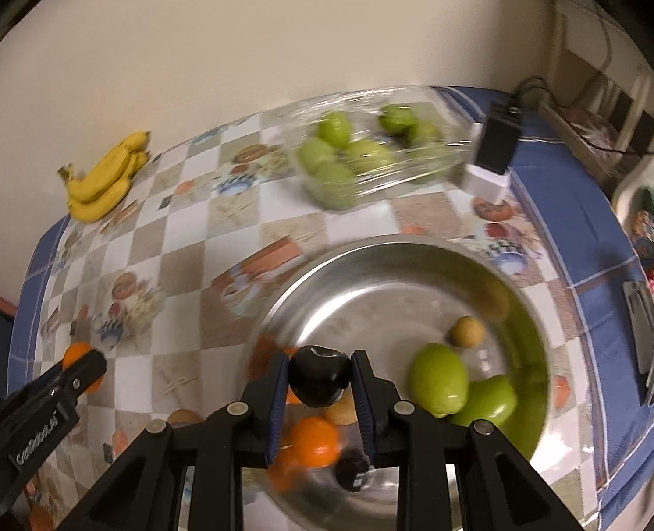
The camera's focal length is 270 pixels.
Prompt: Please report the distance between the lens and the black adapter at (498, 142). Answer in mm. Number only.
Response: 194

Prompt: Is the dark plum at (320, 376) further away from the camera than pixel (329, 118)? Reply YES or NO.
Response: NO.

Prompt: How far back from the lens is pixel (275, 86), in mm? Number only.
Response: 363

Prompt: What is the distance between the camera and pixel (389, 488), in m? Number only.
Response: 0.143

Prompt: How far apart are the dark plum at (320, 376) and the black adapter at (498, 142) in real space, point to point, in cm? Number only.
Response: 24.6

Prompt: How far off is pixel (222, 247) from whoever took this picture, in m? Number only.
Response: 0.267

